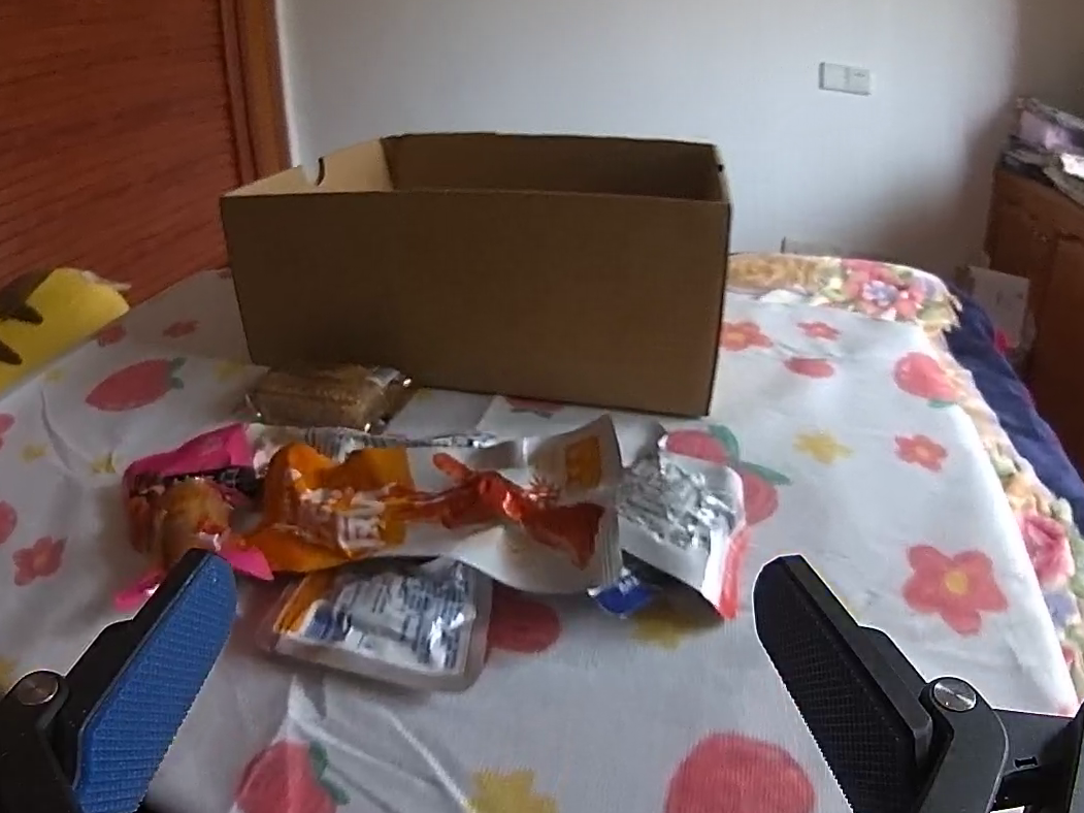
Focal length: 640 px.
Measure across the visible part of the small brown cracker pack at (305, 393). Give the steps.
Actual span ≈ 9.2 cm
Edges: (251, 390), (406, 401)
Apparent span = √((406 − 251)² + (401 − 390)²) = 155 px
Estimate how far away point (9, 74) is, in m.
0.63
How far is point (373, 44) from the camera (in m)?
1.98
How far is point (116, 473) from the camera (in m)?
0.31
